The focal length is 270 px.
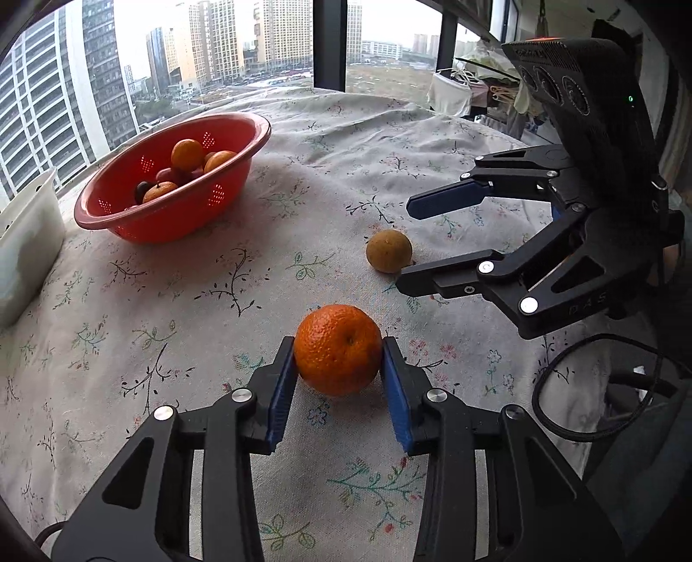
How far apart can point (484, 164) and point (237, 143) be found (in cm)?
25.1

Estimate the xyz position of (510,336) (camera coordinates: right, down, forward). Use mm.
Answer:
(117, 40, 151)

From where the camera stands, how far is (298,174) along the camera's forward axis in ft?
0.856

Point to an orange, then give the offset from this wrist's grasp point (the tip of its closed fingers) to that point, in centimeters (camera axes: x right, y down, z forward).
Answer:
(338, 350), offset (0.1, -0.5, -2.4)

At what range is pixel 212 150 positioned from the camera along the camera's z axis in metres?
0.280

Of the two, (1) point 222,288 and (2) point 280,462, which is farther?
(1) point 222,288

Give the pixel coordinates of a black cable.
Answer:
[542,417]

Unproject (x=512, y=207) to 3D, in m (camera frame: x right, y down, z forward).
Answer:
(0.199, -0.080, 0.250)

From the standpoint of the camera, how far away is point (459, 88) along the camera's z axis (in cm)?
115.8

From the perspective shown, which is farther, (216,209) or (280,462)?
(216,209)

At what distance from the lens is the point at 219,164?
22.5cm

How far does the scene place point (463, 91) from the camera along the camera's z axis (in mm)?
1148

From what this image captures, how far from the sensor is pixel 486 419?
64 millimetres

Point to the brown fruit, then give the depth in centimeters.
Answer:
(388, 257), 17.3 centimeters

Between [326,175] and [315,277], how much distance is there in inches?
5.32

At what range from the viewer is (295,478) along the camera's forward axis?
10.5 cm

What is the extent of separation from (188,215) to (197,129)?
17.4 cm

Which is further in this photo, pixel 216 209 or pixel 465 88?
pixel 465 88

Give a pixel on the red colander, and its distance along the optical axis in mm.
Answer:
(173, 216), 170 mm

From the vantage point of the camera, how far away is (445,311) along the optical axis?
0.546 ft

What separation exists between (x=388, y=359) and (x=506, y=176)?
0.141m
